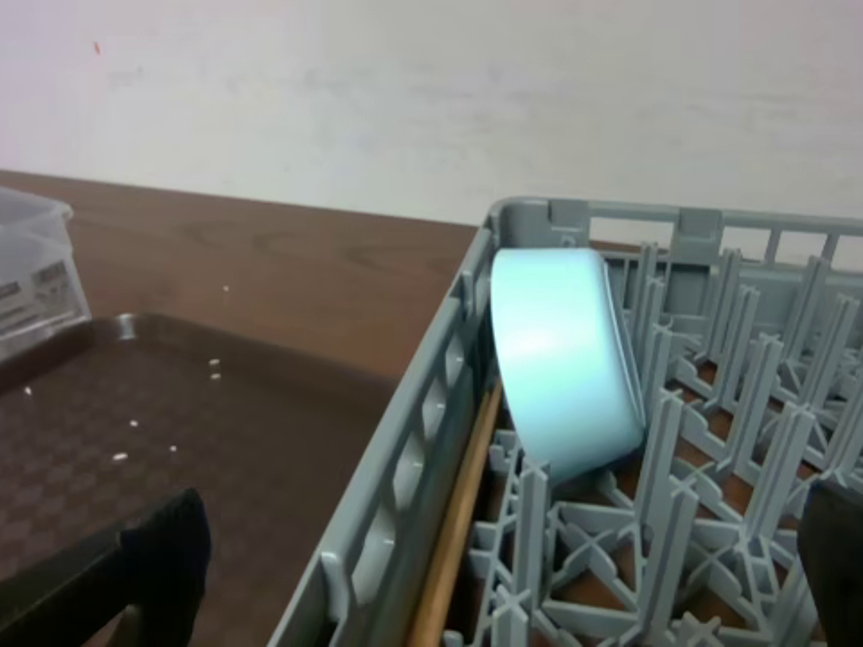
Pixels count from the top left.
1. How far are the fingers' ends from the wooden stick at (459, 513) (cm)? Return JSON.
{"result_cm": 18.8}
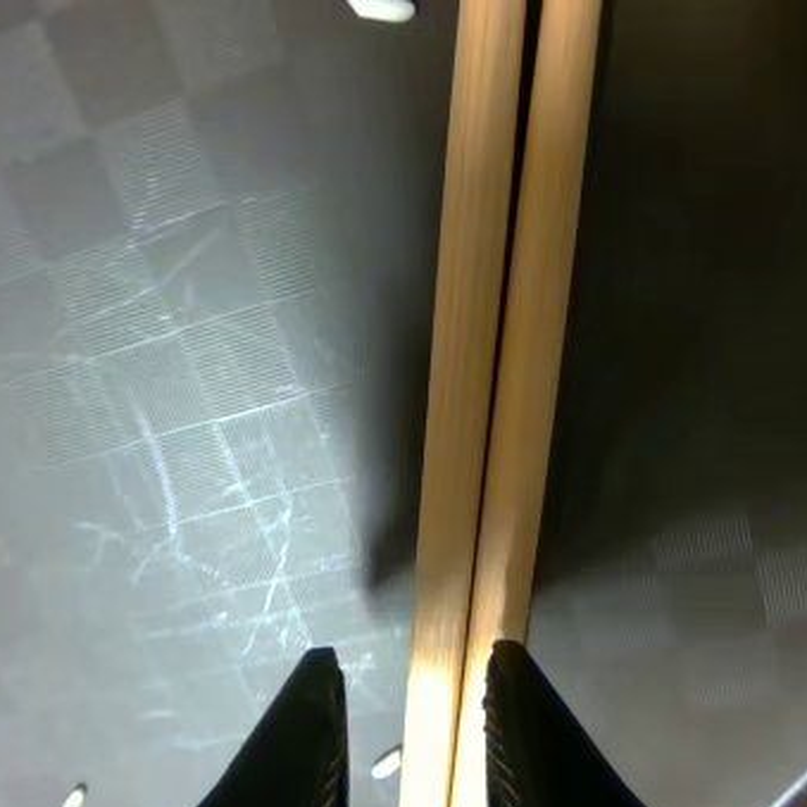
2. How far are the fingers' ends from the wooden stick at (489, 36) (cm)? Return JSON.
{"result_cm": 7.7}
